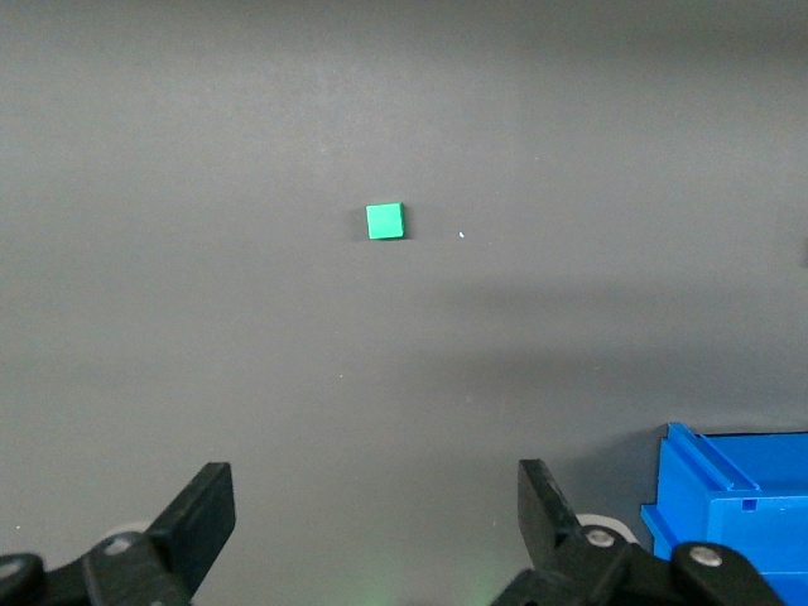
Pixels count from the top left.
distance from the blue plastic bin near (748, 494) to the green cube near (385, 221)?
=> 44.6 centimetres
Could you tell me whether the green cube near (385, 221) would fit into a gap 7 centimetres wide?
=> Yes
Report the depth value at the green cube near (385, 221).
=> 52.8 centimetres
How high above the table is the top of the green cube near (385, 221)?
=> 2.5 centimetres
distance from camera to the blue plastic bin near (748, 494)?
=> 46.2 centimetres
